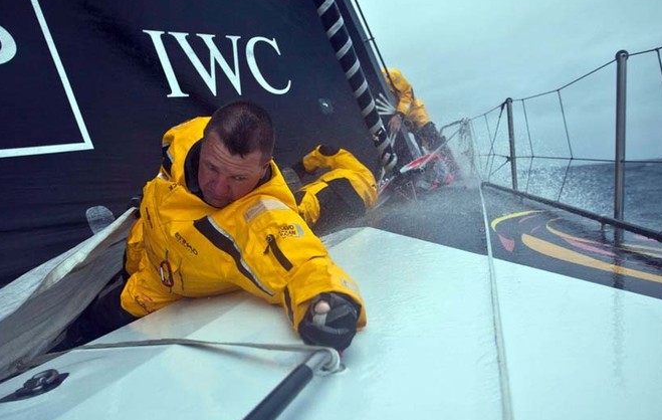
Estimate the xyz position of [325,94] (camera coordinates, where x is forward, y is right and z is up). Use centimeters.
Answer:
(308, -3, 91)

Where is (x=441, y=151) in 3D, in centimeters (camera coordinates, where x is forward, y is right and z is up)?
(511, 149, 78)

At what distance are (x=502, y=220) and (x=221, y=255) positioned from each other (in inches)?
67.1

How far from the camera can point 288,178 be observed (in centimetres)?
245

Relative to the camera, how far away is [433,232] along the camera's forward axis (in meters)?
1.79

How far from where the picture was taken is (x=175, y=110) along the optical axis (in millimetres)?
2071

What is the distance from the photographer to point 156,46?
6.68 ft

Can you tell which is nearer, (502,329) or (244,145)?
(502,329)

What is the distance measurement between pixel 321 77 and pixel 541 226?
6.38 feet

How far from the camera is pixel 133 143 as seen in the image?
1.88 meters

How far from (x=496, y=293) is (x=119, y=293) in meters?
1.44

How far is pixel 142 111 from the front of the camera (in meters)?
1.93

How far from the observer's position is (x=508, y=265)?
3.94 ft

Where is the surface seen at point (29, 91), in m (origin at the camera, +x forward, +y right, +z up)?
(1.57, -1.20, 0.47)

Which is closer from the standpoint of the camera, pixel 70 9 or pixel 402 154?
pixel 70 9

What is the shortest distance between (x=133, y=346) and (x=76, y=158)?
3.81 ft

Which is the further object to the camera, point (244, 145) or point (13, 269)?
point (13, 269)

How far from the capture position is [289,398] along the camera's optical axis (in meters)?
0.56

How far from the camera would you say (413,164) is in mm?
3521

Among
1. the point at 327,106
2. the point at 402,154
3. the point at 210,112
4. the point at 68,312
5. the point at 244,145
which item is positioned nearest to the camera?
the point at 244,145

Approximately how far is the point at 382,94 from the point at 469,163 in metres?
1.96

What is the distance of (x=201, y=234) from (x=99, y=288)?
0.81m

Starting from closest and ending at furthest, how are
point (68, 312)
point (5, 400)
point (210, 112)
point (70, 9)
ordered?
point (5, 400) < point (68, 312) < point (70, 9) < point (210, 112)
